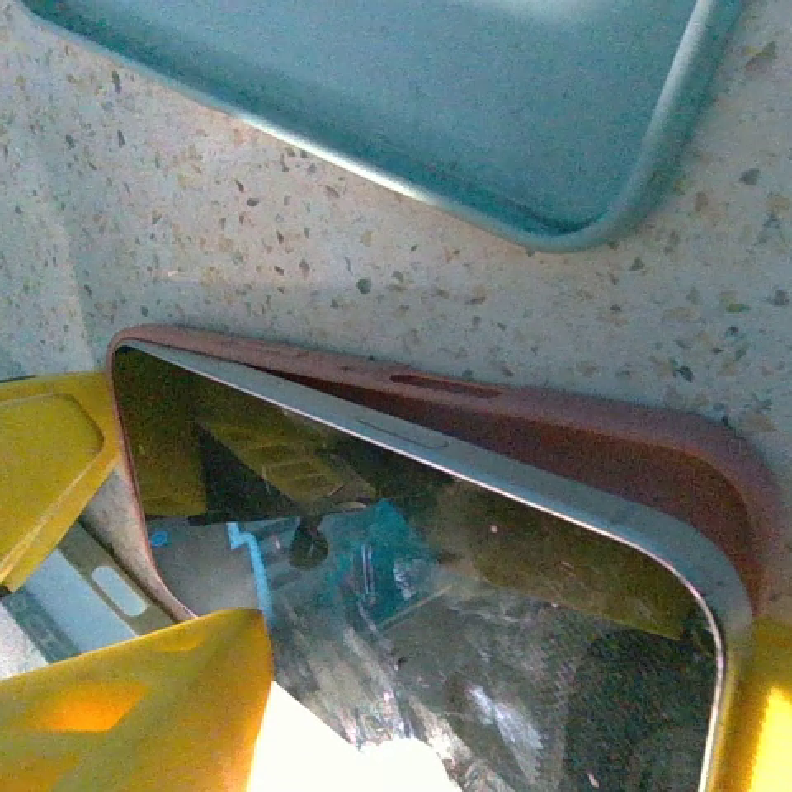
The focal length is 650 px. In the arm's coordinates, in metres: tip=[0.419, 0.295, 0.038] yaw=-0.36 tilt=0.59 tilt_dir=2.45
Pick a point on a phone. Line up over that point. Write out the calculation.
Phone: at (479, 606)
Going straight down, the gripper lands at: (487, 629)
Error right in the image ≈ -0.001 m
Error up in the image ≈ 0.003 m
Image right, in the arm's axes = (cos(yaw), sin(yaw)) = (cos(-0.36), sin(-0.36)) = (0.936, -0.352)
Image up, in the arm's axes = (-sin(yaw), cos(yaw)) = (0.352, 0.936)
Move = error right · image right + error up · image up = -0.001 · (0.936, -0.352) + 0.003 · (0.352, 0.936) = (0.000, 0.003) m
New position = tip + move = (0.419, 0.295) + (0.000, 0.003) = (0.419, 0.298) m
Length of the move = √(0.000² + 0.003²) = 0.003 m
Already lined up (within 0.02 m)? 0.003 < 0.02, so yes
